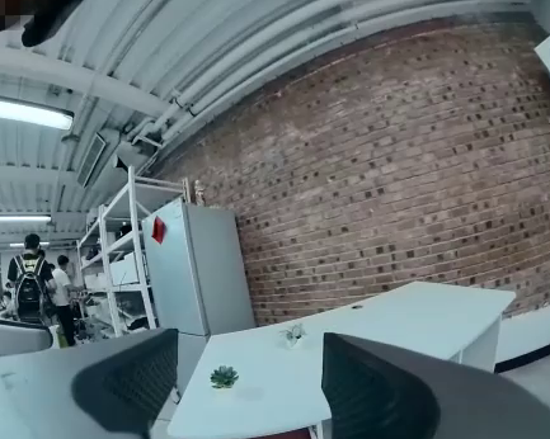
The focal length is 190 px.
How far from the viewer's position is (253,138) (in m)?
1.536

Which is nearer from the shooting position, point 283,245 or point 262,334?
point 262,334

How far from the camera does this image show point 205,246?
1.133 metres

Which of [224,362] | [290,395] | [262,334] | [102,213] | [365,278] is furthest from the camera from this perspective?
[102,213]

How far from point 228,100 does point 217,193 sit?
0.868 m

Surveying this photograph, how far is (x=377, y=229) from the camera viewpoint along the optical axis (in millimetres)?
1107

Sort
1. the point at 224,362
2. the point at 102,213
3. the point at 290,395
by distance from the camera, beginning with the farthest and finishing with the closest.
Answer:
the point at 102,213 > the point at 224,362 > the point at 290,395

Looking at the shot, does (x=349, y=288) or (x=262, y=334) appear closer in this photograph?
(x=262, y=334)

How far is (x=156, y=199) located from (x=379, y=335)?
2056 mm

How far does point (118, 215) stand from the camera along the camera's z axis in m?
1.744

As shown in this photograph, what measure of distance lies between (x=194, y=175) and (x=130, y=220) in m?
1.079

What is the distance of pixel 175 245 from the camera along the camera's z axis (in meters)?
1.038

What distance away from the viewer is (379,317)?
2.190 feet

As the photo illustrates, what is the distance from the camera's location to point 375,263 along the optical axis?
109.8cm

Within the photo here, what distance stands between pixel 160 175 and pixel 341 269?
7.464ft

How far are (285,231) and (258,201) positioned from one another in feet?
1.064

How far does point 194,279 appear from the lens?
985mm

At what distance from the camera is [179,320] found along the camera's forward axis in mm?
1001

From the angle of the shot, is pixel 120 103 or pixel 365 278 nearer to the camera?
pixel 365 278

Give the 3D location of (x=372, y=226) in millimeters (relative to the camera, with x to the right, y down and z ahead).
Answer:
(591, 34, 1120)

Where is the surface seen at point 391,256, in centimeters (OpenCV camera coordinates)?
(69.6, 20.7, 105.6)

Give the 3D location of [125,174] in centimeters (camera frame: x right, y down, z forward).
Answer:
(-207.4, -69.0, 220.8)

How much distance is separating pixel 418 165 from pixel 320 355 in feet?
3.736
